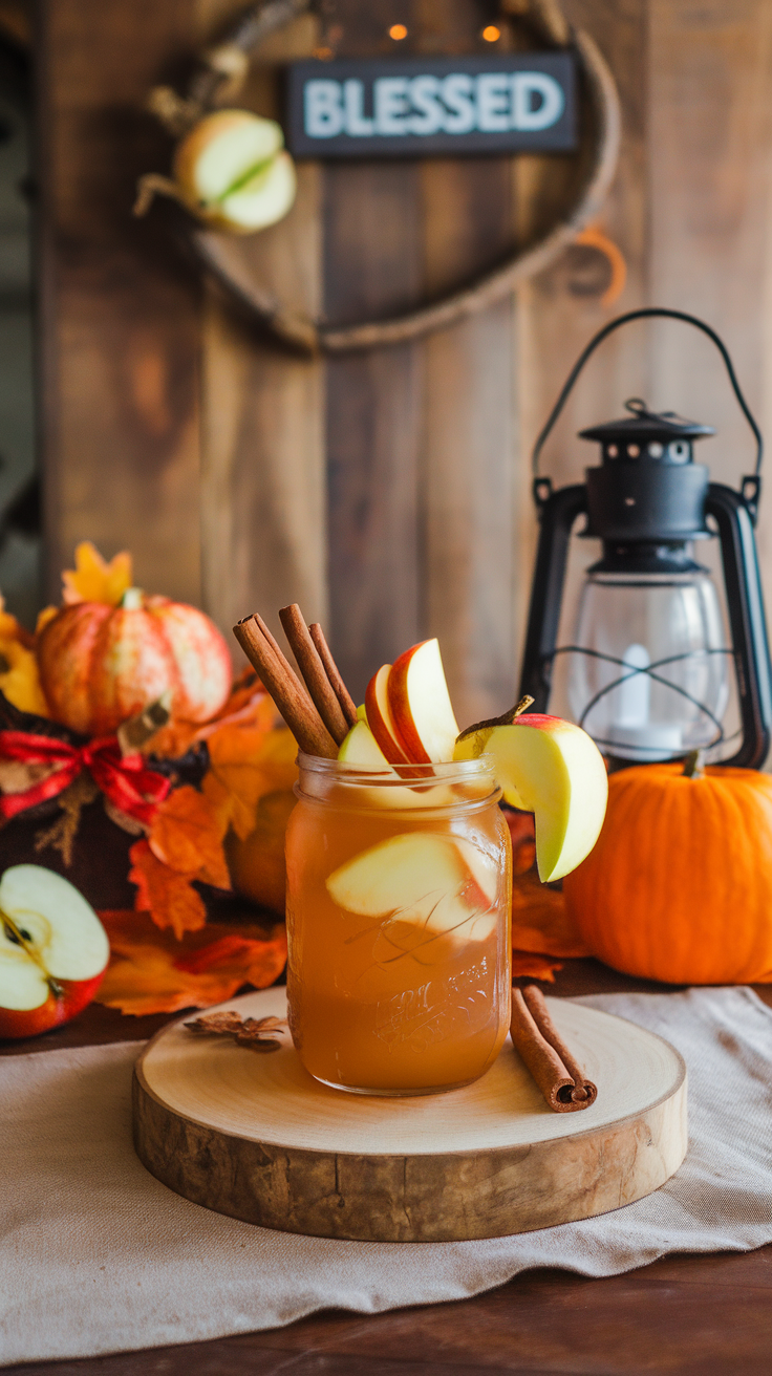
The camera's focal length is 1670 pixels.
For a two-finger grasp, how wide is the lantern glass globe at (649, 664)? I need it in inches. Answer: around 3.7 inches
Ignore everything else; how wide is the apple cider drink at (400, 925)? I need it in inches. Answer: around 3.0 inches
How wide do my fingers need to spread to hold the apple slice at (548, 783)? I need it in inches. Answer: around 1.4 inches
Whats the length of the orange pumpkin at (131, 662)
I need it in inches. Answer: around 3.8 inches
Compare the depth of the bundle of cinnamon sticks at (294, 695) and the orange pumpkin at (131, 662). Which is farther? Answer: the orange pumpkin
